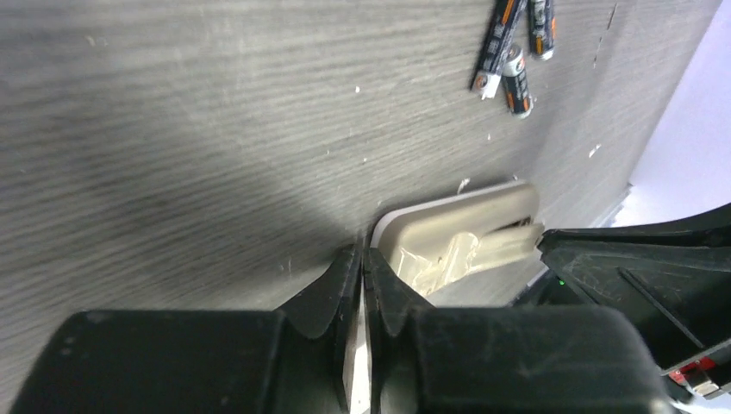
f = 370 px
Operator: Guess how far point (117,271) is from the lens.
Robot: 0.088 m or so.
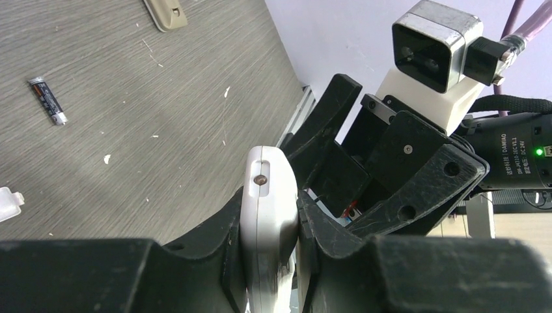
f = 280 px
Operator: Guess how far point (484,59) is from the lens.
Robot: 0.148 m or so.
